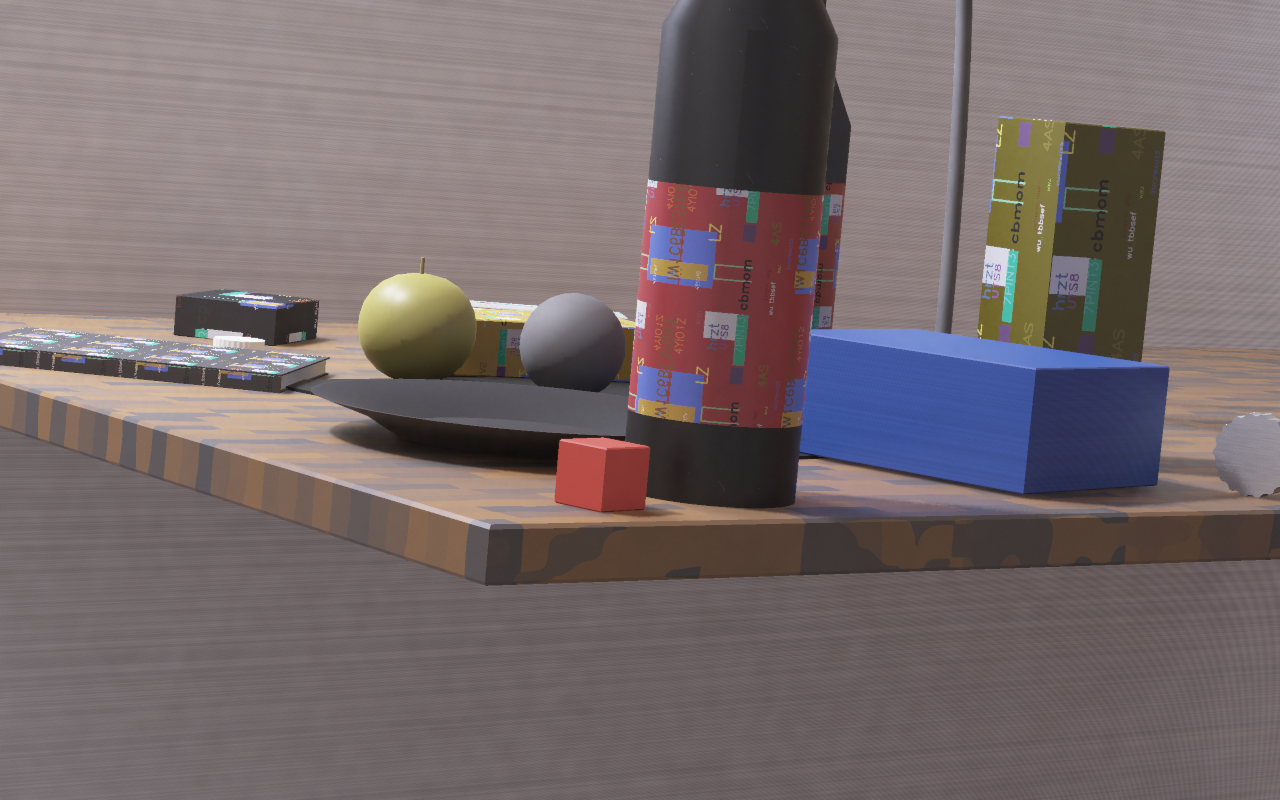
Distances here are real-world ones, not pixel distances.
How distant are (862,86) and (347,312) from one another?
21.45 inches

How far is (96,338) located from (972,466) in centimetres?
60.6

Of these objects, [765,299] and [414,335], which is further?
[414,335]

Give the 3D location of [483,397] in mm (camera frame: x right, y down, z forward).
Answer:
(-90, -1, 1761)

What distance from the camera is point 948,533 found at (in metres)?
1.536

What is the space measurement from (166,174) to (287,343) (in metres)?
0.193

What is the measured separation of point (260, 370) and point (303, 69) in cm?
52.5

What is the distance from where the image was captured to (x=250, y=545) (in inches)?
91.97

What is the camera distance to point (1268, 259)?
2.985 metres

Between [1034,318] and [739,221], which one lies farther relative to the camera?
[1034,318]

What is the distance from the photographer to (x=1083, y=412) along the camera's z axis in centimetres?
166.7

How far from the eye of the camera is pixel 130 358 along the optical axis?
1840 mm

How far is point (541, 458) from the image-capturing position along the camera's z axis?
1.604m

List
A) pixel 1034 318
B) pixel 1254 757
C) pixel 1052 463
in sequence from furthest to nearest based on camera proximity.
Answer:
1. pixel 1254 757
2. pixel 1034 318
3. pixel 1052 463

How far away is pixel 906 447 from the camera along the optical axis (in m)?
1.686

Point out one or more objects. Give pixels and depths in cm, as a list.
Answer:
- box (1071,236): 179.9 cm

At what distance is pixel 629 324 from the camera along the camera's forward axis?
2078 millimetres

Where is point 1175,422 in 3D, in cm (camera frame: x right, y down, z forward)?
(37.7, 1.6, 214.9)
